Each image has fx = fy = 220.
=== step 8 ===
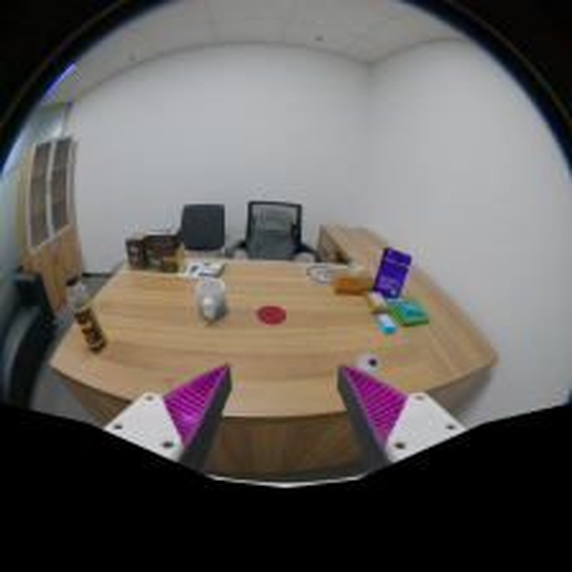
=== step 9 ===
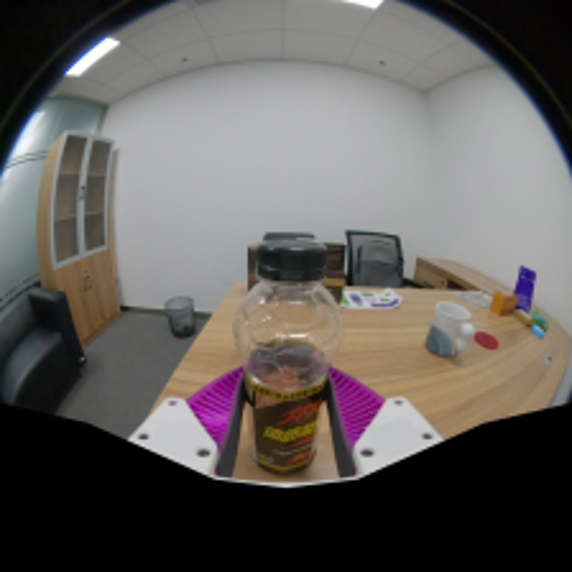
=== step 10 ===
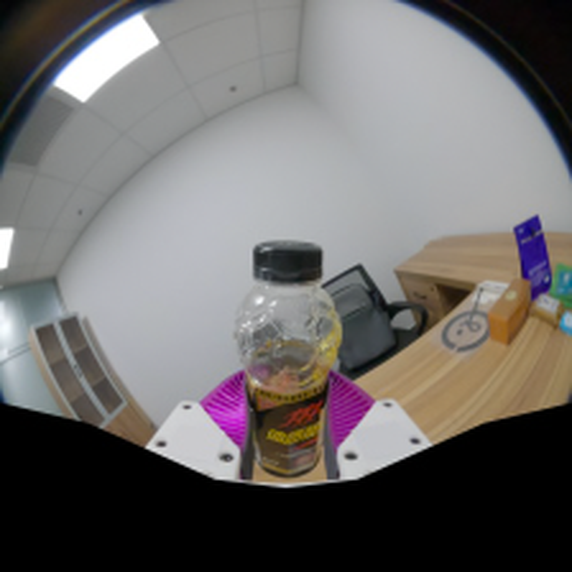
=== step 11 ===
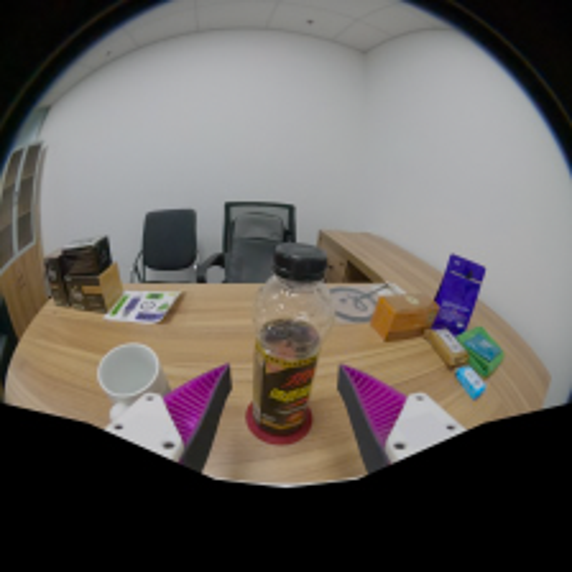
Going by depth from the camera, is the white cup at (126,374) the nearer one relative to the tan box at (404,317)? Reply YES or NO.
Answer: YES
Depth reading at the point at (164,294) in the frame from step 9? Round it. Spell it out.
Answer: One hundred ninety-nine centimetres
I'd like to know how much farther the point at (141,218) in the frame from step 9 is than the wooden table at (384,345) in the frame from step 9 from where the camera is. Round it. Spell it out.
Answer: One hundred thirty-three centimetres
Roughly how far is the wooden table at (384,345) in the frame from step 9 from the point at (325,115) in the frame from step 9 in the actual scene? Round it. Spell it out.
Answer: One hundred ninety-two centimetres
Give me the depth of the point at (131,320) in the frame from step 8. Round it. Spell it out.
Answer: Fifty-seven centimetres
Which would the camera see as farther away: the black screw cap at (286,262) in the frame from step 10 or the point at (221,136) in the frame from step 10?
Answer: The point at (221,136) in the frame from step 10
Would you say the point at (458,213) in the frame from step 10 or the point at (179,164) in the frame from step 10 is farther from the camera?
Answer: The point at (179,164) in the frame from step 10
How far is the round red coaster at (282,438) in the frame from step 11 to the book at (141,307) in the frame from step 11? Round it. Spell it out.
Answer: Forty-three centimetres
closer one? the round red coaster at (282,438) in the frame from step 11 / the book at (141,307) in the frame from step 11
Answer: The round red coaster
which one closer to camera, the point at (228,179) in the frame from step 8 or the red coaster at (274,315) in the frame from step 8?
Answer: The red coaster at (274,315) in the frame from step 8
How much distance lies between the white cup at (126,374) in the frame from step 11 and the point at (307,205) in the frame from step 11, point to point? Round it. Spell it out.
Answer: One hundred sixty-eight centimetres
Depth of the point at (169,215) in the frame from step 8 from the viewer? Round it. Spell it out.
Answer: One hundred ninety centimetres
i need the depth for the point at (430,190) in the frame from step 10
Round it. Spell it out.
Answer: One hundred eleven centimetres
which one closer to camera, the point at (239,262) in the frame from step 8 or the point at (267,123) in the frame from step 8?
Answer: The point at (239,262) in the frame from step 8
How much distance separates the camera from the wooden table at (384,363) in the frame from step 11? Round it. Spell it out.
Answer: Thirty-seven centimetres
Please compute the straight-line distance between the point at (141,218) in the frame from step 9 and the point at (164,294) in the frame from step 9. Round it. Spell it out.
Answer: Eighty centimetres
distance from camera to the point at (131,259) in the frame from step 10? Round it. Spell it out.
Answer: One hundred sixty-seven centimetres
